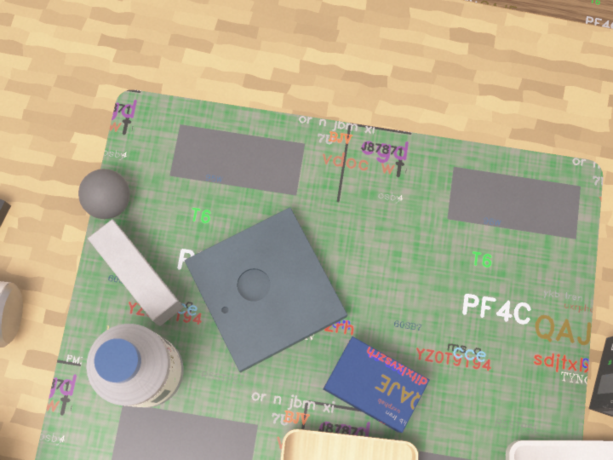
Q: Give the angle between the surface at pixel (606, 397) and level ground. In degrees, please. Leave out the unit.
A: 90
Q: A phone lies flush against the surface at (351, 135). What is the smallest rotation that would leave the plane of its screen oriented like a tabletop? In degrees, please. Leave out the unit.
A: 0
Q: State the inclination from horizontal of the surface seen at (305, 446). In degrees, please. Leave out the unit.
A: 0
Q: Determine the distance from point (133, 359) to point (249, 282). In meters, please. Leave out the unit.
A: 0.152
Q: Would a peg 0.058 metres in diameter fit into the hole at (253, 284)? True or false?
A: False.
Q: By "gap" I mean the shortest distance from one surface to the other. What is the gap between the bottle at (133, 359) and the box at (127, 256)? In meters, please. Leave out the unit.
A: 0.009
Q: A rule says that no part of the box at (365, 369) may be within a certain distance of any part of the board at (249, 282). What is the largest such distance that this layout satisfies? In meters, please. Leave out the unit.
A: 0.018
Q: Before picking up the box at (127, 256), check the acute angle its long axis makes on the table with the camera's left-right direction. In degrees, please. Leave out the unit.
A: 50
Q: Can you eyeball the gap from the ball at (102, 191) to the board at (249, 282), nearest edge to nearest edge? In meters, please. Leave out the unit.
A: 0.068
